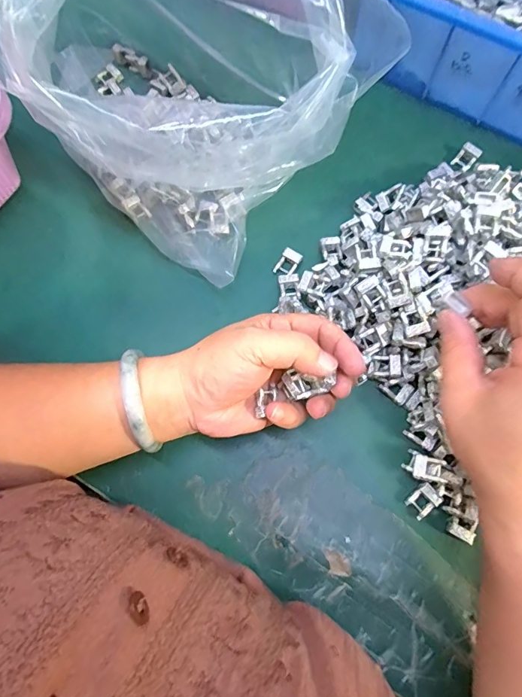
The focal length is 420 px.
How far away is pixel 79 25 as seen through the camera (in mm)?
388

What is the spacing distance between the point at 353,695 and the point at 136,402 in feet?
0.59

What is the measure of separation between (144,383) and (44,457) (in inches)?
2.98

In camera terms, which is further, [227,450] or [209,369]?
[227,450]

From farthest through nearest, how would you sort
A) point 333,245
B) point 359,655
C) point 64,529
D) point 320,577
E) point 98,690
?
1. point 333,245
2. point 320,577
3. point 359,655
4. point 64,529
5. point 98,690

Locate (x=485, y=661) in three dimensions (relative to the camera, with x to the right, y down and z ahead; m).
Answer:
(0.119, 0.166, 0.225)

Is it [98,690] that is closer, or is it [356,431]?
[98,690]

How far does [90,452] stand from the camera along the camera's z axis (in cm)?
26.7

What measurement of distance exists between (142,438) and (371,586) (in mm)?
184

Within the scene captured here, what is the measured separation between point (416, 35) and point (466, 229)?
17.9 centimetres

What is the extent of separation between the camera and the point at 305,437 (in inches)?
12.50

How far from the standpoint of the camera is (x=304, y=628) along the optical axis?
217mm

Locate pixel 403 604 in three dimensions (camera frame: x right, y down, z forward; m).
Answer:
(0.096, 0.172, 0.285)

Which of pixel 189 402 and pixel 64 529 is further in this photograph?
pixel 189 402

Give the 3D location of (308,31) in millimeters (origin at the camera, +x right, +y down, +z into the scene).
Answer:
(34, -227, 302)

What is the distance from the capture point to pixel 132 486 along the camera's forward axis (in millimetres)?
304

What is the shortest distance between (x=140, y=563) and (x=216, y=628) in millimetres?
45

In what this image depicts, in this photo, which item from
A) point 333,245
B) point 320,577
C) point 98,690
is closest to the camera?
point 98,690

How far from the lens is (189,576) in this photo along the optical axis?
0.20m

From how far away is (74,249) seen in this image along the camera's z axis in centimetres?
35.8

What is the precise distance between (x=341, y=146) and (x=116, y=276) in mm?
236

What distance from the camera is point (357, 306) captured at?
0.32 m

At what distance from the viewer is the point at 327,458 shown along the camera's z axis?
0.31 m
